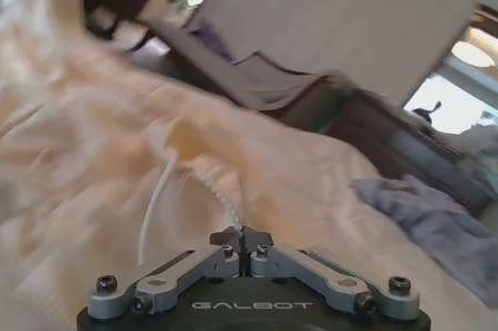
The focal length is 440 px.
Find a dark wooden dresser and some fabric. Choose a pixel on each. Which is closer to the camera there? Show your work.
Dark wooden dresser: at (395, 146), depth ≈ 301.8 cm
Fabric: at (438, 224), depth ≈ 102.4 cm
Comparison: 102.4 < 301.8
Answer: fabric
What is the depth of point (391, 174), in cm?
297.8
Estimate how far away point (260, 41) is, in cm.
425.6
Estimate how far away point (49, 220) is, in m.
0.271
